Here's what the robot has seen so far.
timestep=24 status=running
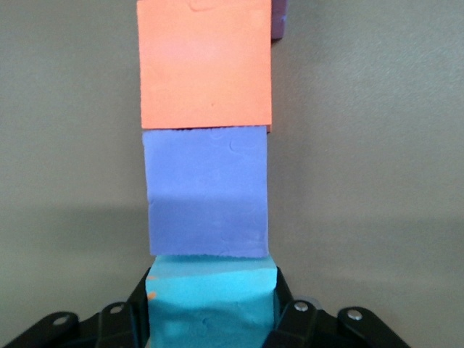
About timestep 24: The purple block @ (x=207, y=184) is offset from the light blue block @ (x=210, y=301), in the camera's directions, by 2 millimeters left, 53 millimeters up and 5 millimeters forward.
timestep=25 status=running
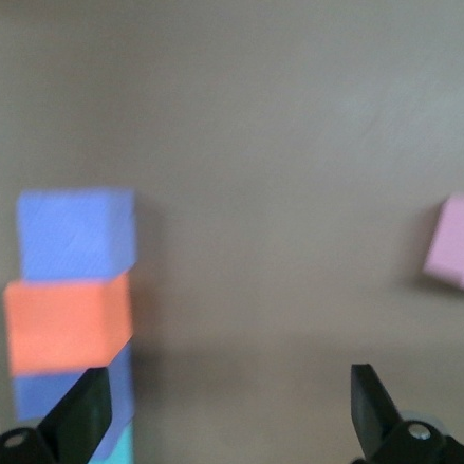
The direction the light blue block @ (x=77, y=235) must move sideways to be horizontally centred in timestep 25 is right.
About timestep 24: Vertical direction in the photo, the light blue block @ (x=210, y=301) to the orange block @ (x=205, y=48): up.
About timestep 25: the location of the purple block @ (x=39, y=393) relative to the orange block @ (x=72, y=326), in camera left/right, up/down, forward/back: 22 millimeters left, 45 millimeters down and 1 millimeter forward
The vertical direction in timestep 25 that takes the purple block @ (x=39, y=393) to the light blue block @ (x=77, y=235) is up.
